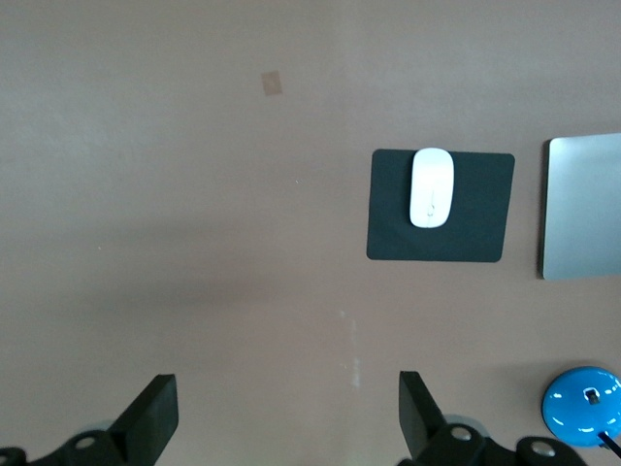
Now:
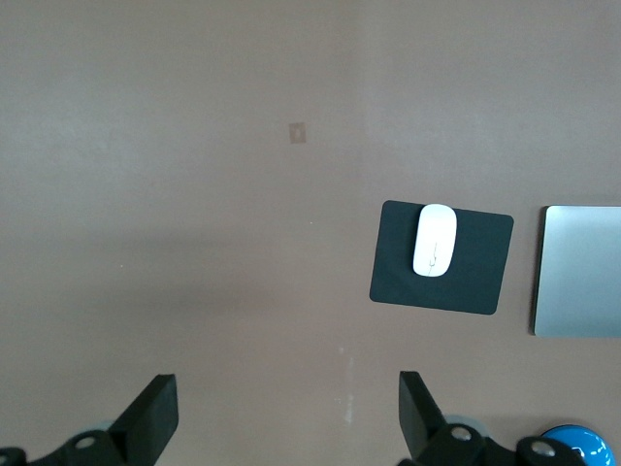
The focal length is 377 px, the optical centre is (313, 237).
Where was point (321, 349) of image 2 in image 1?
[321, 315]
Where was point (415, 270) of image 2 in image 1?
[413, 222]
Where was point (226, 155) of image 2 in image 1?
[196, 116]
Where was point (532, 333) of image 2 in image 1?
[540, 277]
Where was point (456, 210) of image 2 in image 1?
[452, 153]
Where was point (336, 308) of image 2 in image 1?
[332, 270]
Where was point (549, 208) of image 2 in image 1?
[552, 141]
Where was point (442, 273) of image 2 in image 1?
[442, 222]
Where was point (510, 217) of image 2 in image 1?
[511, 156]
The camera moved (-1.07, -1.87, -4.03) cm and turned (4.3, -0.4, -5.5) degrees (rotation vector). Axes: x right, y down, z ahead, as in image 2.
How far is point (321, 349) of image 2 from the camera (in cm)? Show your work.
Match in image 1: (321, 315)
Lens distortion: small
With the camera's turn undone = (321, 315) rotated by (-4.3, 0.4, 5.5) degrees = (315, 346)
Parallax in x = 315 − 321 = -6 px, too small to triangulate
Estimated depth ≈ 61.5 cm
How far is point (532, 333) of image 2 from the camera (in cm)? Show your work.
Match in image 1: (540, 277)
Lens distortion: small
With the camera's turn undone = (540, 277) rotated by (-4.3, 0.4, 5.5) degrees = (540, 328)
Parallax in x = 540 − 532 = 8 px, too small to triangulate
Estimated depth ≈ 61.0 cm
